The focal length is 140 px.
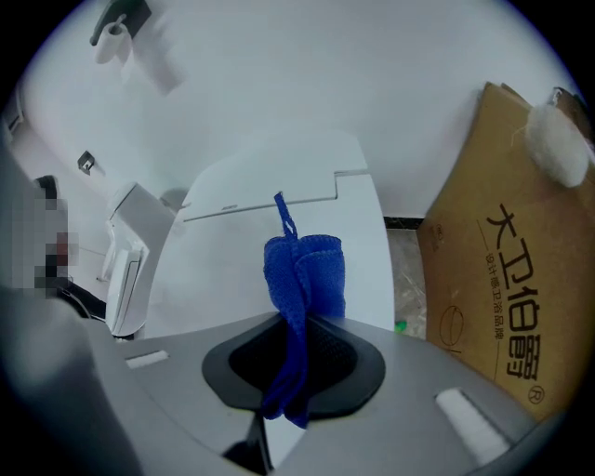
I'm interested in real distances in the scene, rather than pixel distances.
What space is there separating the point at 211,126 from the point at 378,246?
56.7 centimetres

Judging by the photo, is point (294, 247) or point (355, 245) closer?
point (294, 247)

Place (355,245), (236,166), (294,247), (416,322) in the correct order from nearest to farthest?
(294,247) → (355,245) → (236,166) → (416,322)

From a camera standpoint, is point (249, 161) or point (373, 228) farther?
point (249, 161)

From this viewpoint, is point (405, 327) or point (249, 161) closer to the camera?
point (249, 161)

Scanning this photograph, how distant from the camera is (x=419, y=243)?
0.549 meters

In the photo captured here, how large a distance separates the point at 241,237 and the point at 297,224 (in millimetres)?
79

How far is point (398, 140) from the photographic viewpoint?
0.989 feet

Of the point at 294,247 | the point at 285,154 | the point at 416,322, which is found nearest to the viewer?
the point at 294,247

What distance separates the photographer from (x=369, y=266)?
126 millimetres

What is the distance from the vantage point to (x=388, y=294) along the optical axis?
11.1cm

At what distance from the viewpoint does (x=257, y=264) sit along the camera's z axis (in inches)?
6.29

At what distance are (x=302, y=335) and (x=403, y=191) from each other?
592mm

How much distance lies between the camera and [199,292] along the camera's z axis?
6.51 inches

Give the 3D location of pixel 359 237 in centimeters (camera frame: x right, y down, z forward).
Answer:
(6.5, -0.2, 14.2)

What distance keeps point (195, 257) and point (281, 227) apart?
0.150m

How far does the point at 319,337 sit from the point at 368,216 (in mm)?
132

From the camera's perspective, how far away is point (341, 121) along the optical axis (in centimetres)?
30.2

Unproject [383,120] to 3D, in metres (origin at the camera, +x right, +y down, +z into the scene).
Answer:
(0.223, -0.312, 0.268)

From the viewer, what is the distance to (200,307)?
0.155 meters

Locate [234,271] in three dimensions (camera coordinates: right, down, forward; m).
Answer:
(-0.078, 0.040, 0.164)

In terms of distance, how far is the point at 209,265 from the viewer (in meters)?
0.180

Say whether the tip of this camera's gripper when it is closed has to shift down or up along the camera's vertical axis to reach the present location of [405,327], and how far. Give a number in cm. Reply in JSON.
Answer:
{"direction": "down", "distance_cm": 29.4}

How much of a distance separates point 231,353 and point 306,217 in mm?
150

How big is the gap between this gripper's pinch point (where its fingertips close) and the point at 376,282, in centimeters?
8.2

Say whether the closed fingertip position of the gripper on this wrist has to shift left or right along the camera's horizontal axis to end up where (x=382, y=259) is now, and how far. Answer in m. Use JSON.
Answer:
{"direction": "right", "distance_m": 0.090}

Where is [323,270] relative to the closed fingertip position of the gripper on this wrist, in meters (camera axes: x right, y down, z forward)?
(0.026, -0.029, 0.001)
